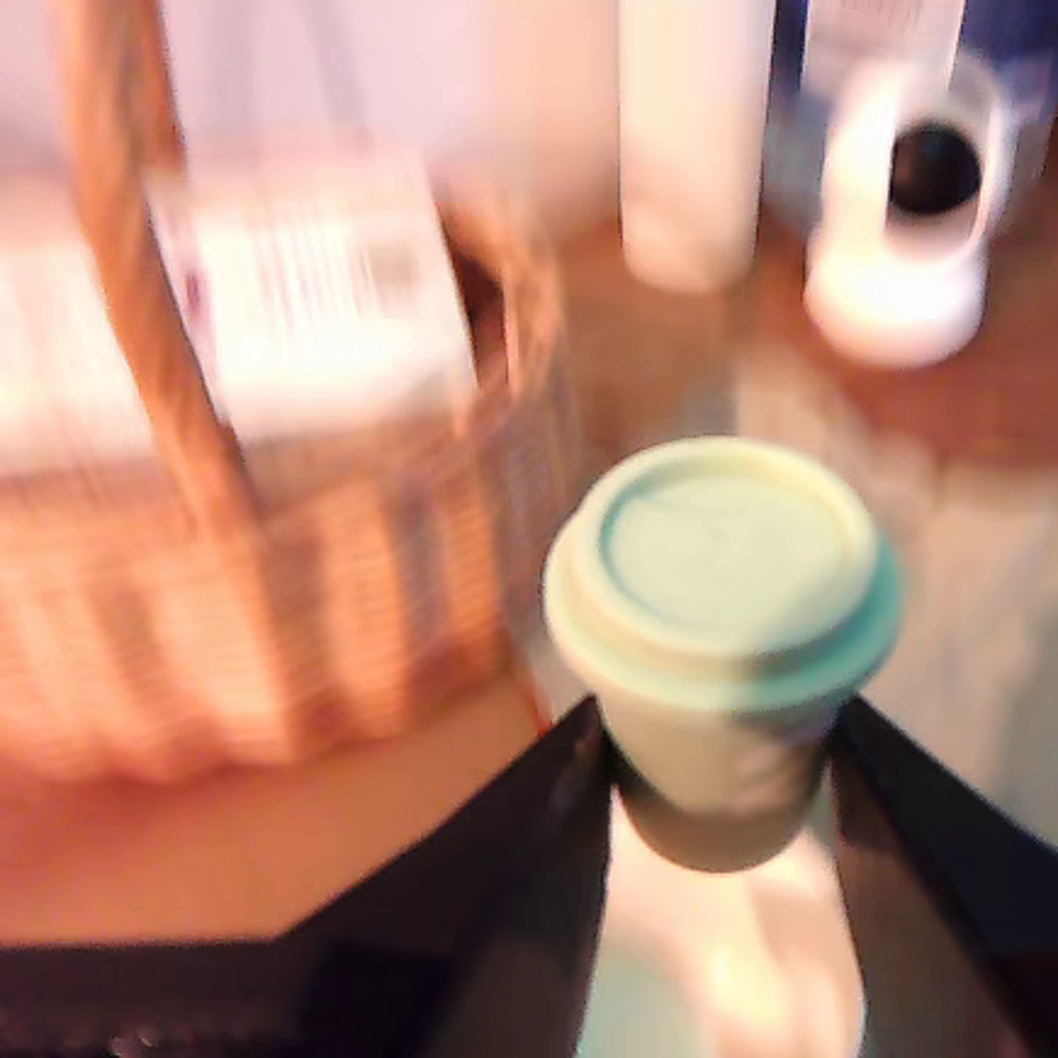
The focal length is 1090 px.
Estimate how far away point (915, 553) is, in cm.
41.0
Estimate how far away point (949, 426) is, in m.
0.481
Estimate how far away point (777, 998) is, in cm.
27.6
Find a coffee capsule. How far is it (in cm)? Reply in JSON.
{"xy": [721, 614], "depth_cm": 10.1}
